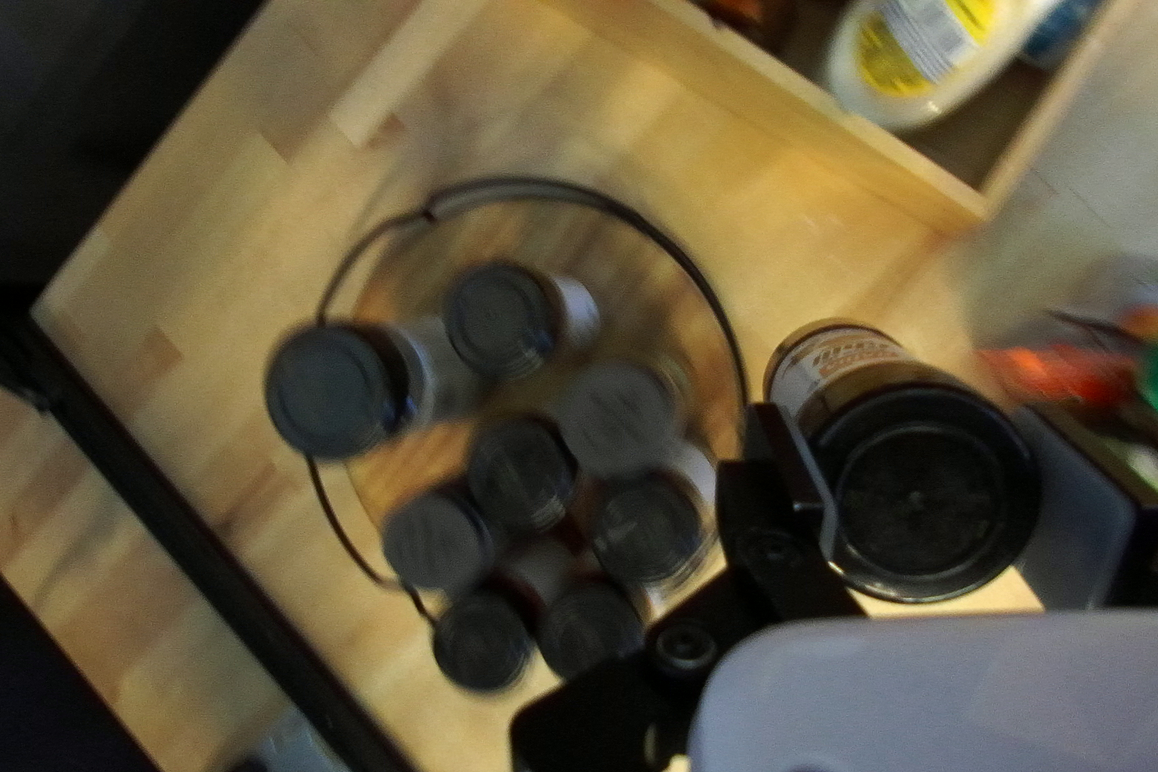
Width of the round black-lidded jar seen at (521, 464) please. Tell me briefly.
Just about 4.3 cm.
what is distance of the labelled jar seen at (521, 312) to the camera
Tell me briefly.
Estimated at 29.2 cm.
What's the camera depth reading for the round black-lidded jar seen at (521, 464)? Answer in a sentence.
The depth is 29.6 cm.
